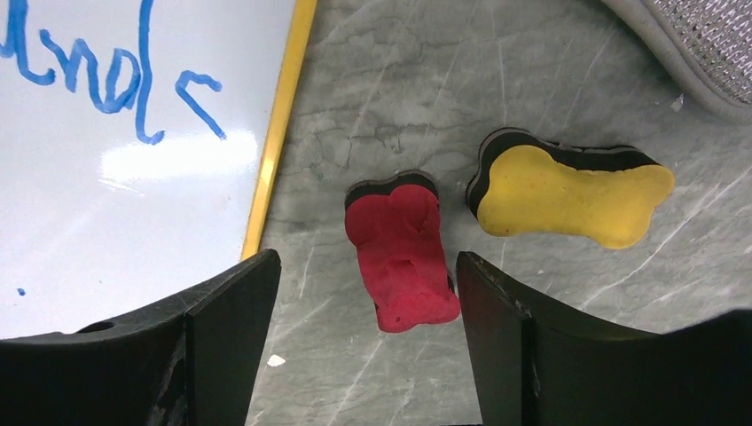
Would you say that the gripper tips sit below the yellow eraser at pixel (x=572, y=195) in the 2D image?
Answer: Yes.
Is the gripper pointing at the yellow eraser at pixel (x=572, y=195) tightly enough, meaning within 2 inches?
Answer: No.
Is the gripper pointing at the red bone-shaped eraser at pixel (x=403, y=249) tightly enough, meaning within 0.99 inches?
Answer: Yes.
